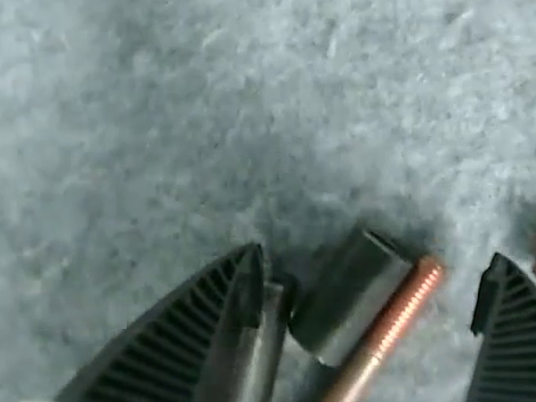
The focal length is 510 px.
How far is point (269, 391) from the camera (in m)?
0.136
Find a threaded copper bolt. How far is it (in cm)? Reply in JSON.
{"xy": [378, 347], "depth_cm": 13.3}
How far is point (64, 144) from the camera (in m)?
0.165
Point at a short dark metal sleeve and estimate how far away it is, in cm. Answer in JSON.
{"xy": [343, 295], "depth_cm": 13.0}
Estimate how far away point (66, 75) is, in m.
0.166
